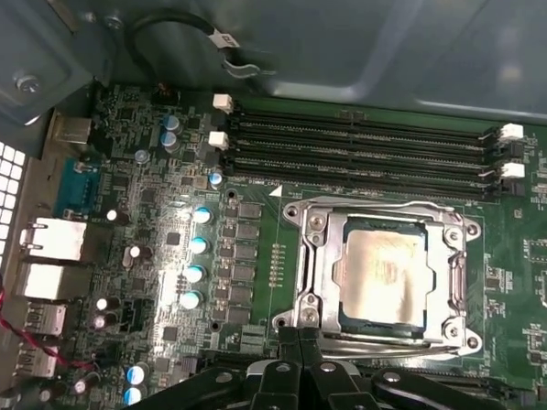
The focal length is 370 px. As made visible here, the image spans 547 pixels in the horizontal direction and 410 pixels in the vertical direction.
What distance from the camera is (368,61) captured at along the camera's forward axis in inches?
6.52

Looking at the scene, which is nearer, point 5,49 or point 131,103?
point 5,49

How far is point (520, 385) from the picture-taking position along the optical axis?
17.5 cm

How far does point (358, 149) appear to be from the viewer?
192mm

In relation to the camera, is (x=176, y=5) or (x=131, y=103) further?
(x=131, y=103)

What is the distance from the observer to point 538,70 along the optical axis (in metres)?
0.16

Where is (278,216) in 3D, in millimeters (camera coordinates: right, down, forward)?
(3, 6, 187)

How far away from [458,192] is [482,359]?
0.08 meters

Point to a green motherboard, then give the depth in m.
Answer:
(249, 245), 0.178 m

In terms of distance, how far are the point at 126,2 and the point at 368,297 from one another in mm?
163

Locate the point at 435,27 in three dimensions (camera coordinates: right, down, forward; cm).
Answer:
(6.2, -6.8, 13.7)

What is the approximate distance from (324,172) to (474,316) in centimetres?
10.4

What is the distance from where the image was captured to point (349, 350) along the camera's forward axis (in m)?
0.17

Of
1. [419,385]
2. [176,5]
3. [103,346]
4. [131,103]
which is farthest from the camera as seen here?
[131,103]

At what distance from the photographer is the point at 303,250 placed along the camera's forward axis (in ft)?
0.59

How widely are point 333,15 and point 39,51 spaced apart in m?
0.11

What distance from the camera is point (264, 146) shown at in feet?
0.63

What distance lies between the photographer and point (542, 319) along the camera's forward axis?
180mm
